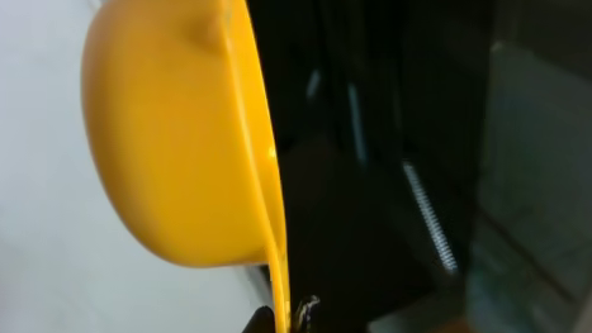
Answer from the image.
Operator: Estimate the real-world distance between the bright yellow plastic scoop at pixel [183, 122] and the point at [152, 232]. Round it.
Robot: 2 centimetres
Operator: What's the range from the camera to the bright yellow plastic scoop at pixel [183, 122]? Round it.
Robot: 6 centimetres
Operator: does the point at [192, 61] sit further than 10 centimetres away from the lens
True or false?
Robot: False
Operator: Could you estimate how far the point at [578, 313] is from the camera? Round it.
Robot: 132 centimetres
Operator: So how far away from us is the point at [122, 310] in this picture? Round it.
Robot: 58 centimetres
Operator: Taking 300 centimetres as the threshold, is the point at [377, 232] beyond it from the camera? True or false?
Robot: False
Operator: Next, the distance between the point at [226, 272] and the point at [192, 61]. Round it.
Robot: 59 centimetres
